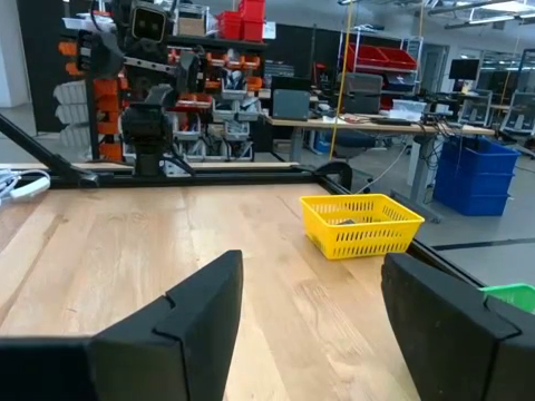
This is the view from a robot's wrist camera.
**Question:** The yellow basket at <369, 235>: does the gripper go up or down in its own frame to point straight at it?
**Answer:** down

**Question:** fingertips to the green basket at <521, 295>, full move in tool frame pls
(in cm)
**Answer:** right 22.6; down 14.9; forward 19.5

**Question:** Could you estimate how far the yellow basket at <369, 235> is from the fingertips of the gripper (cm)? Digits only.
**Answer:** 39.0

